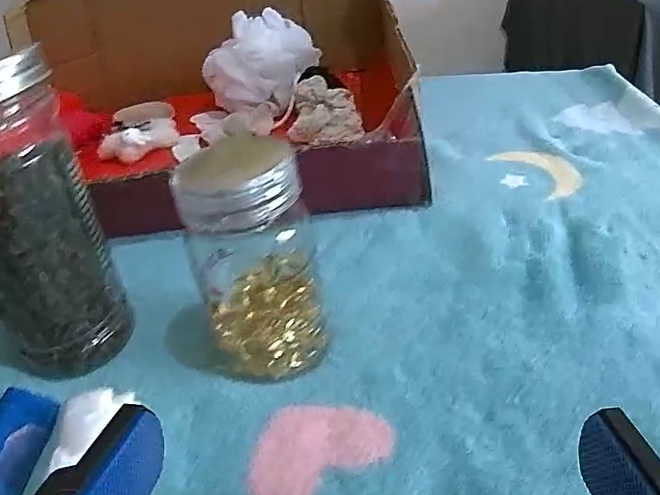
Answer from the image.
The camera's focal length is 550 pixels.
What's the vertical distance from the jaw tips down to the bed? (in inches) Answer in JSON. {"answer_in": 1.5}
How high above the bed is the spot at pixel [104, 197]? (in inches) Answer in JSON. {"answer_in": 1.3}
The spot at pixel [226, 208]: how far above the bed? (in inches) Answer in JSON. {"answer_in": 2.7}
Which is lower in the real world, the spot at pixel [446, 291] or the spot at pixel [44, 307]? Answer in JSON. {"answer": "spot at pixel [446, 291]"}
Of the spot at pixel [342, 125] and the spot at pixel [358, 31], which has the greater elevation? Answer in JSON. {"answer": "spot at pixel [358, 31]"}
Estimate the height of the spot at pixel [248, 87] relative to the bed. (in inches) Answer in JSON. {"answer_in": 1.3}
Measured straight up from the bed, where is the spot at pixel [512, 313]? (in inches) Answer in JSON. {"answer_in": 0.0}
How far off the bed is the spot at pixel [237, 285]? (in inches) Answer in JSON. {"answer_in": 1.6}
